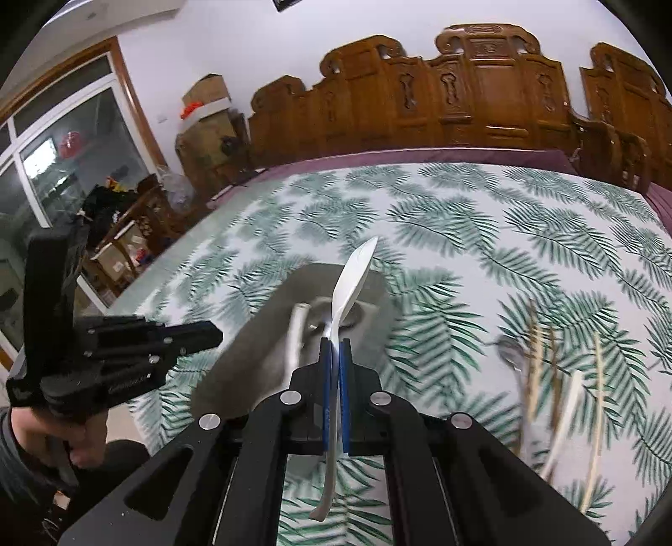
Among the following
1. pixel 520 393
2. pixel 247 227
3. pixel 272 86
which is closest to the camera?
pixel 520 393

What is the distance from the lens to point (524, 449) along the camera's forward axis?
4.91 inches

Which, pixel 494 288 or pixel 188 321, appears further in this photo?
pixel 188 321

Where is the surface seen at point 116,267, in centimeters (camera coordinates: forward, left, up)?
(116.5, 133.2, 9.8)

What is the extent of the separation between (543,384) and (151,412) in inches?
17.69

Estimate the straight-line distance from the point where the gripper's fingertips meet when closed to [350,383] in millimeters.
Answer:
41

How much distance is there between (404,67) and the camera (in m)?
0.923

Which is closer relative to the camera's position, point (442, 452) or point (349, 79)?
point (442, 452)

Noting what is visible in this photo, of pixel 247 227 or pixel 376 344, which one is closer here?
pixel 376 344

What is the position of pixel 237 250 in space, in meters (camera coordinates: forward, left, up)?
(0.527, 0.208, 0.071)

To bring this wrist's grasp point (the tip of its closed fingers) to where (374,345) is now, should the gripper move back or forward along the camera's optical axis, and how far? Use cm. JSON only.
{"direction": "forward", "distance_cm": 8.8}

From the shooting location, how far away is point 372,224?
0.428 metres

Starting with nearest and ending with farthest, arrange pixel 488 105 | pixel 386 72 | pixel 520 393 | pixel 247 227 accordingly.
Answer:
pixel 520 393
pixel 247 227
pixel 488 105
pixel 386 72

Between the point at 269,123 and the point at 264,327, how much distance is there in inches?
72.36

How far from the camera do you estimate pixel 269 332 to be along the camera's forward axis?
275mm

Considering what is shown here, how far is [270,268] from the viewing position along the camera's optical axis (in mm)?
424

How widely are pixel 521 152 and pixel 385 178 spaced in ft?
2.533

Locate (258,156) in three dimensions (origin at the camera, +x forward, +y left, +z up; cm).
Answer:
(181.7, 60.4, 100.3)

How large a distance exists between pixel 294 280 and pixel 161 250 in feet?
3.937

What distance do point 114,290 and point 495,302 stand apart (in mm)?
1835

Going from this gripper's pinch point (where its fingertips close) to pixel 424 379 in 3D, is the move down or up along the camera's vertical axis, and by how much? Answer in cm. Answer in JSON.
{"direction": "down", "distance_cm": 4.7}

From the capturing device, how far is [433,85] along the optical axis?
0.903 meters

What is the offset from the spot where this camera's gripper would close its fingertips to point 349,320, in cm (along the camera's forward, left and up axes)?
(14.8, -1.5, -0.3)

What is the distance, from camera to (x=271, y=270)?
420mm

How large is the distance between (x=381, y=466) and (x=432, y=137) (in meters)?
1.307

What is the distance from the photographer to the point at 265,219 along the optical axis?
61.1 cm

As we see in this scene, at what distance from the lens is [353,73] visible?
107.7 cm
